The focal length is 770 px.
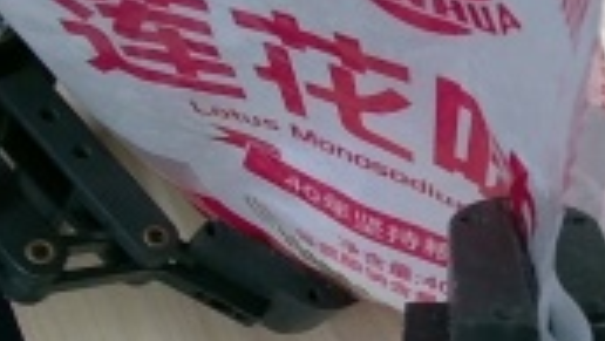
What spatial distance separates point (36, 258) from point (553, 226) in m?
0.119

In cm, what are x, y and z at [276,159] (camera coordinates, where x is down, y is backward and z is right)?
(-0.2, -15.4, -0.5)

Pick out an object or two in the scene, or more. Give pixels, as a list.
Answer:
- film [318,5]

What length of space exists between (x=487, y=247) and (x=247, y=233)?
94 millimetres

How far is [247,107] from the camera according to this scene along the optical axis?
0.146 m

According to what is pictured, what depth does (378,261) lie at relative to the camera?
0.527 feet

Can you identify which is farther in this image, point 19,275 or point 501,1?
point 19,275

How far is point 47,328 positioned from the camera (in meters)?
0.250

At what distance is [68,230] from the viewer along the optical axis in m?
0.176

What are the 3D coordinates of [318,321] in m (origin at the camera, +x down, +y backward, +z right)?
(0.039, -0.198, 0.004)

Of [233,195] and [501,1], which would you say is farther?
[233,195]

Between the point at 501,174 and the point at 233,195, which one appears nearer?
the point at 501,174

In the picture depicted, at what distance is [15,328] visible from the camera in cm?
35.6

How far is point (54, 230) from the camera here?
0.173 m

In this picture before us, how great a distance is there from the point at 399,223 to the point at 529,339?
70mm

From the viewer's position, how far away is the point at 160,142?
162 millimetres

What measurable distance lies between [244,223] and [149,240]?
20 millimetres

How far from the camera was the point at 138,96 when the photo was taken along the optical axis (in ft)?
0.500
